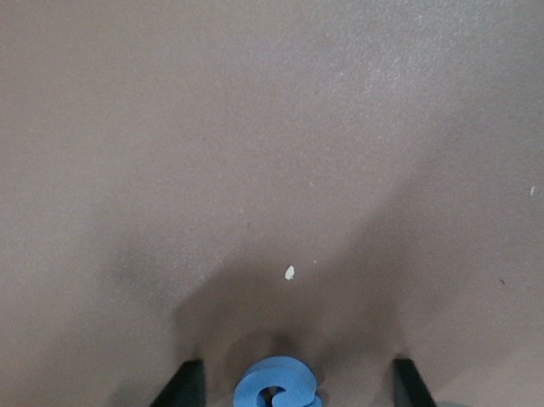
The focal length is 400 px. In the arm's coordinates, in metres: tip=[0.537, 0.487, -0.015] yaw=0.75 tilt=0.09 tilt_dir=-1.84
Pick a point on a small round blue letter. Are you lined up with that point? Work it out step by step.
Small round blue letter: pixel (276, 401)
Going straight down, the gripper lands at: (297, 372)
Error right in the image ≈ -0.005 m
Error up in the image ≈ -0.001 m
Image right, in the arm's axes = (cos(yaw), sin(yaw)) = (cos(0.75), sin(0.75)) = (0.732, 0.682)
Image up, in the arm's axes = (-sin(yaw), cos(yaw)) = (-0.682, 0.732)
Move = error right × image right + error up × image up = -0.005 × (0.732, 0.682) + (-0.001) × (-0.682, 0.732) = (-0.003, -0.004) m
Goal = tip + move = (0.537, 0.487) + (-0.003, -0.004) = (0.534, 0.483) m
Distance to move = √((-0.003)² + (-0.004)²) = 0.005 m
Lined up (within 0.02 m)? 0.005 < 0.02, so yes
